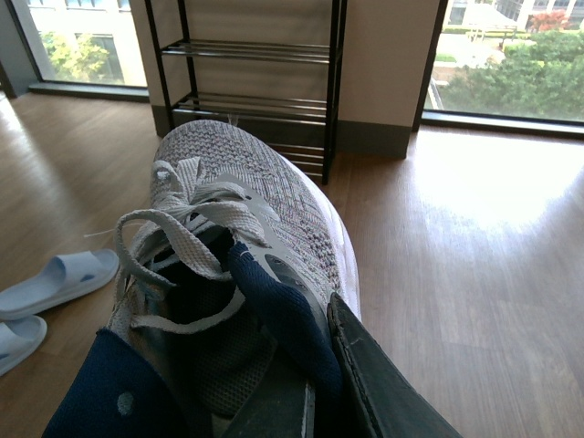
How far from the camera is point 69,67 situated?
184.0 cm

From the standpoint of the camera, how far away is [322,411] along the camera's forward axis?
67mm

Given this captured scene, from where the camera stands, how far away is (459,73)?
1.47 m

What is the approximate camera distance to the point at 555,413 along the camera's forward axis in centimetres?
56.8

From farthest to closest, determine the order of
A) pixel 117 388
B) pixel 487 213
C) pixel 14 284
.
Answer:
pixel 487 213 > pixel 14 284 > pixel 117 388

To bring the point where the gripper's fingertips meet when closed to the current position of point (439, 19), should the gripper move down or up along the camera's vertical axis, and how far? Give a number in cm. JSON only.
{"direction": "up", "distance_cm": 61.2}

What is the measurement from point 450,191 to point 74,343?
103.2 centimetres

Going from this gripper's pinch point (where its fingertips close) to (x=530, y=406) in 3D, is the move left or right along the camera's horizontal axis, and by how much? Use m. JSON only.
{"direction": "right", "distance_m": 0.374}

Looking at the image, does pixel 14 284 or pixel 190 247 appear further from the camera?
pixel 14 284

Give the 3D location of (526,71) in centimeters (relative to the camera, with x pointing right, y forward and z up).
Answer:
(91.8, 140.6, 59.3)

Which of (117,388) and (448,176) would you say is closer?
(117,388)

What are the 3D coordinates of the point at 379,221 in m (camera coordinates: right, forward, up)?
(0.229, 0.959, 0.005)

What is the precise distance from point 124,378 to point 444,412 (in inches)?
23.61

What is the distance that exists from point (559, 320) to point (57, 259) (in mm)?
1030

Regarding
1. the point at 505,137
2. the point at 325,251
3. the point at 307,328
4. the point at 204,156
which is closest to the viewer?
the point at 307,328

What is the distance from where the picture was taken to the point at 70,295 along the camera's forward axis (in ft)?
2.42

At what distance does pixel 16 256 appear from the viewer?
2.779 ft

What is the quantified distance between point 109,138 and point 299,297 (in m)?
1.55

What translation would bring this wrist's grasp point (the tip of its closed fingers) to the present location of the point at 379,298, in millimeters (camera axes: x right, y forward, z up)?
(170, 645, -132)

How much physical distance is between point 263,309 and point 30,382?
0.73 meters

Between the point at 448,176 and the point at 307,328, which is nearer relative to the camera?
the point at 307,328

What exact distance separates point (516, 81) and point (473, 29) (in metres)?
0.28

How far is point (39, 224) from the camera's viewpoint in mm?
946

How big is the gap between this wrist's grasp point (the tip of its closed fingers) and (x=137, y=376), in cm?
5.5

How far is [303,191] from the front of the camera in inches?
6.52

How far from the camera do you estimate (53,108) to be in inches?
66.26

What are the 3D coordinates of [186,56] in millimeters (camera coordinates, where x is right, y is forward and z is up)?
(-352, 1204, 558)
